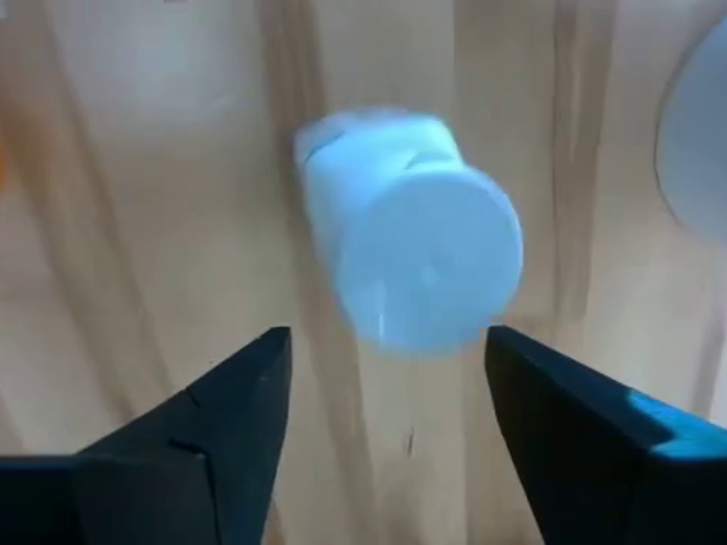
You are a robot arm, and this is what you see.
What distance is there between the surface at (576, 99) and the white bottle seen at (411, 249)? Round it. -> roughly 5 inches
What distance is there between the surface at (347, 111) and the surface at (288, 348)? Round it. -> roughly 3 inches
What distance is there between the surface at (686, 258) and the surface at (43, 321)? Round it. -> roughly 9 inches
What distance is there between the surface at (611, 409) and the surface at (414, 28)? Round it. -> roughly 5 inches
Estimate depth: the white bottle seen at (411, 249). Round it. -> roughly 3 inches
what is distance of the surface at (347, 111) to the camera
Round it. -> roughly 6 inches
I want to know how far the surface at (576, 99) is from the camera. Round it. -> roughly 7 inches
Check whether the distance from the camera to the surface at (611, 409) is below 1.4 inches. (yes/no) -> no
